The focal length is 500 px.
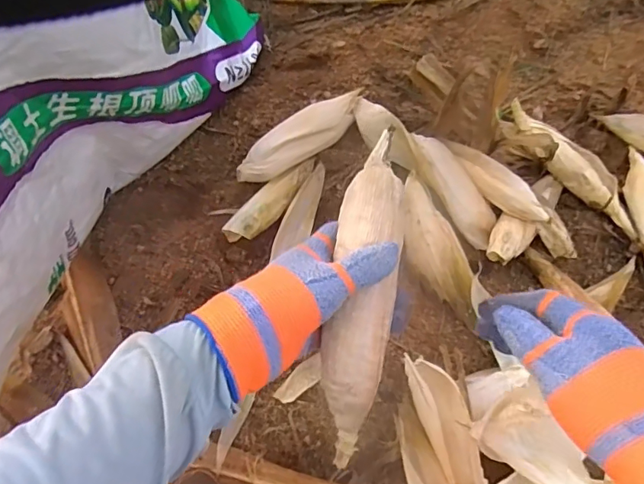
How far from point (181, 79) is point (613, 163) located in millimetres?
773

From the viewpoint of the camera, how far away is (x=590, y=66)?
100.8cm

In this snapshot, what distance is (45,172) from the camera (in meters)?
0.60

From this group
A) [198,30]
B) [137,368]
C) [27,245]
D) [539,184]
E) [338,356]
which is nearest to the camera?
[137,368]

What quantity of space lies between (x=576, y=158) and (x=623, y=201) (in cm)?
10.1

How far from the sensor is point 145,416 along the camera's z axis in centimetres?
26.0

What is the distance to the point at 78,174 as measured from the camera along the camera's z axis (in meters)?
0.68

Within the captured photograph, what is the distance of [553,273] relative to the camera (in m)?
0.78

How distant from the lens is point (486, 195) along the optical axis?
2.626 ft

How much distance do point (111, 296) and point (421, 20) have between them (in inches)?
30.44

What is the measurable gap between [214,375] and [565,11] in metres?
1.08

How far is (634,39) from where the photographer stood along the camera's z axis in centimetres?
102.3

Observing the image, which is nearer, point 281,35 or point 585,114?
point 585,114

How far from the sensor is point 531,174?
2.876 feet

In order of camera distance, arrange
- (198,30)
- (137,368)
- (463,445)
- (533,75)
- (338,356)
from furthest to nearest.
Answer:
(533,75), (198,30), (463,445), (338,356), (137,368)

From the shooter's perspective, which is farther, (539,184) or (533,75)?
(533,75)

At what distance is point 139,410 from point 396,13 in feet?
3.44

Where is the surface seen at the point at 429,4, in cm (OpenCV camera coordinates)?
(23.0, -50.6, 107.1)

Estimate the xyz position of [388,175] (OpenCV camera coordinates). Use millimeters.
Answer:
(46, -47, 351)

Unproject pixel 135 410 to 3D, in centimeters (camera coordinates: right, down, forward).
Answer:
(-9.6, 8.7, 25.9)

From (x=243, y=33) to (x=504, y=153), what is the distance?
0.52m

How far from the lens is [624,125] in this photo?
0.90 metres

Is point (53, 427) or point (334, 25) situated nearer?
point (53, 427)
